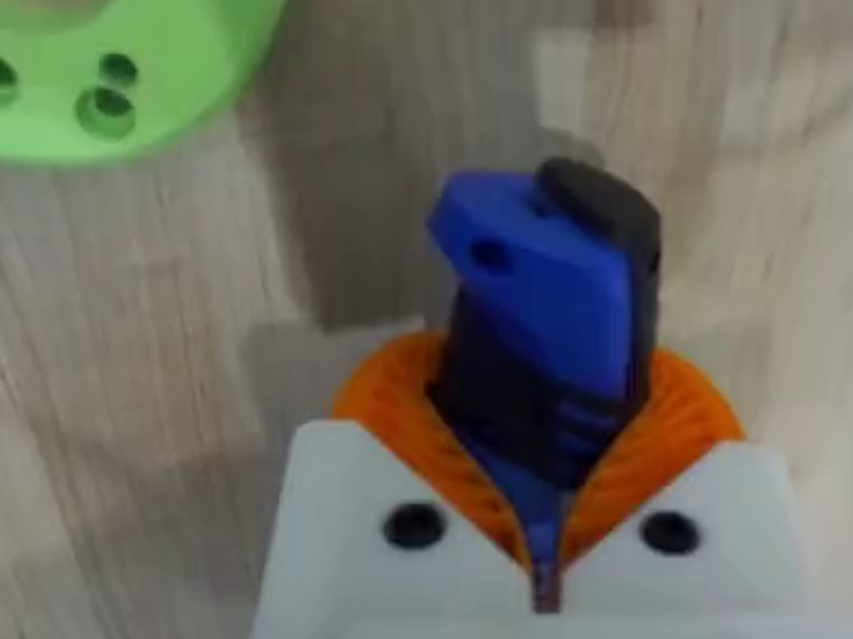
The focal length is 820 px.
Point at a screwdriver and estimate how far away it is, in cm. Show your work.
Pixel: (543, 313)
Edge pixels: (435, 383), (647, 383)
Span in the image = 647 - 435 = 212 px
Physical span: about 4.5 cm
Depth = focal length * physical span / span in the image = 820 * 4.5 / 212 = 17.4 cm
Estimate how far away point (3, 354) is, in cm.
19.3
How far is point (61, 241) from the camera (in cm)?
18.2
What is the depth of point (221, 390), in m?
0.21
